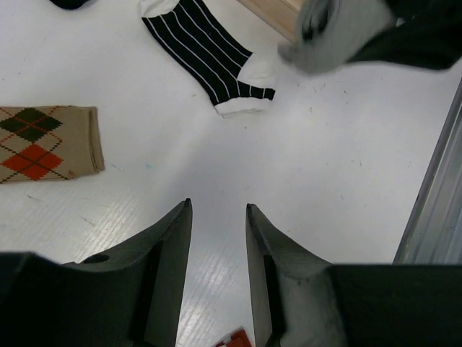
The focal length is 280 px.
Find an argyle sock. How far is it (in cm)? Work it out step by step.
Position in the image: (43, 141)
Endpoints: (51, 106), (52, 180)
Apparent span = √((52 - 51)² + (180 - 106)²) = 74 px
Actual span ≈ 7.7 cm
Depth = focal length · actual span / apparent span = 280 · 7.7 / 74 = 29.1 cm
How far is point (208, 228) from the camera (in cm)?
33.3
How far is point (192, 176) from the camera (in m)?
0.335
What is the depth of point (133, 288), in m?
0.062
